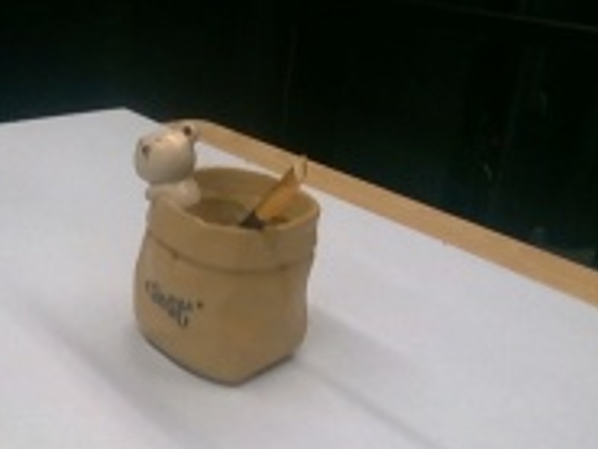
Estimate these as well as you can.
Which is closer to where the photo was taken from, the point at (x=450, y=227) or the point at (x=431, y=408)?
The point at (x=431, y=408), it seems.
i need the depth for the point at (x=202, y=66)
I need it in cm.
Estimated at 133.8 centimetres.
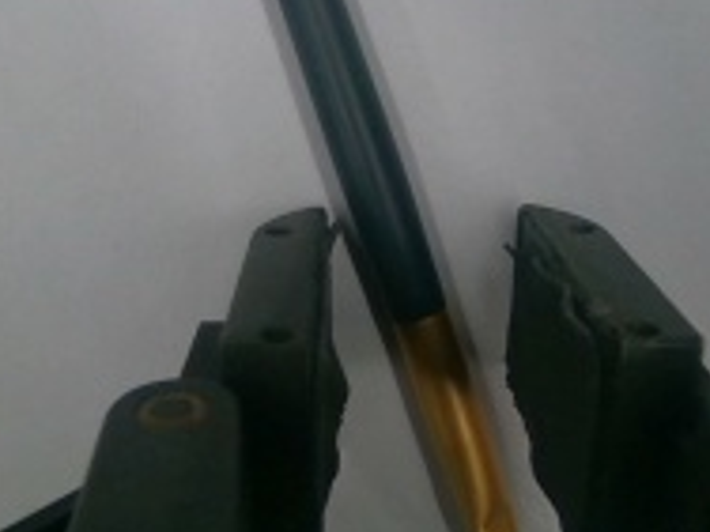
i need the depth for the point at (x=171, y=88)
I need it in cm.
Estimated at 10.6 centimetres.
